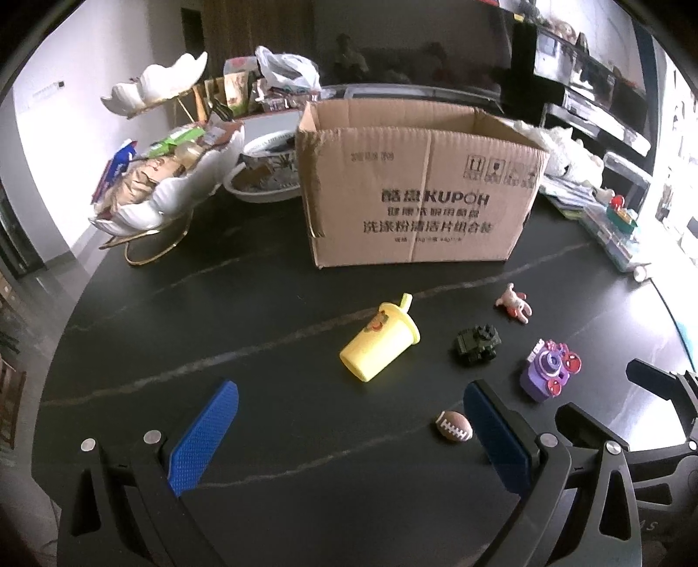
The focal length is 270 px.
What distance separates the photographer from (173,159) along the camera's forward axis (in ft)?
0.903

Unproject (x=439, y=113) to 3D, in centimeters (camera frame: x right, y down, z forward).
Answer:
(11.2, -23.8, 26.3)

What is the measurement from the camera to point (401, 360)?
221 millimetres

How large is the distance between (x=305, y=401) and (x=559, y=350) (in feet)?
0.771

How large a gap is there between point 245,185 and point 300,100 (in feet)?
3.328

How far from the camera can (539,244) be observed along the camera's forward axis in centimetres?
31.3

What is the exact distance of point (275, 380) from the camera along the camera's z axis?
21.4 centimetres

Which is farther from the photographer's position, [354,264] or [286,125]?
[286,125]

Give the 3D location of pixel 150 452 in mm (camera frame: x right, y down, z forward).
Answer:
(-58, 43, 53)

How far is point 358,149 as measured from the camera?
0.593 ft

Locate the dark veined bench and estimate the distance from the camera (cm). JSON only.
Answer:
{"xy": [218, 305], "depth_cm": 26.5}

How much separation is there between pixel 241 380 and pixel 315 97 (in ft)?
4.391

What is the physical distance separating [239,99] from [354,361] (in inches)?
59.87

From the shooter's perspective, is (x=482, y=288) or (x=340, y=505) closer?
(x=340, y=505)

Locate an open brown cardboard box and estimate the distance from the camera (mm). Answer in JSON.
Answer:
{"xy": [414, 192], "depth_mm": 214}

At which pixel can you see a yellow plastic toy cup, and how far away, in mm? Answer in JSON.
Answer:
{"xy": [379, 343], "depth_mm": 197}

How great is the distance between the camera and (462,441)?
175mm

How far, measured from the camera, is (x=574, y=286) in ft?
0.861

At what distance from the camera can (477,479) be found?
6.07 inches

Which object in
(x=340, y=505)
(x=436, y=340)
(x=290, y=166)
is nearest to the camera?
(x=340, y=505)
